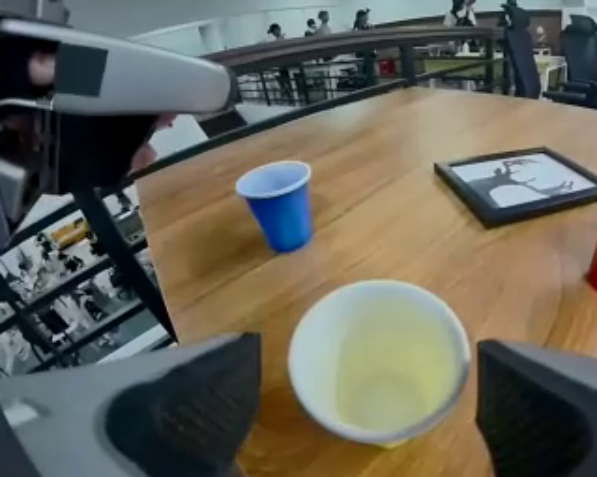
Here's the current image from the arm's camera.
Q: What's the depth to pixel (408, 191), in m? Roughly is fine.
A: 0.34m
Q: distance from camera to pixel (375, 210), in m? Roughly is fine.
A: 0.33m
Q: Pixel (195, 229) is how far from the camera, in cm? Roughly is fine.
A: 39cm
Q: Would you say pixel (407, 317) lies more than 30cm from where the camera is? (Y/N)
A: N
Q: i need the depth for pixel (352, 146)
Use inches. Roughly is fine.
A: 20in
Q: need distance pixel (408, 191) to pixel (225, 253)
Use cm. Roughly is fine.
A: 24cm
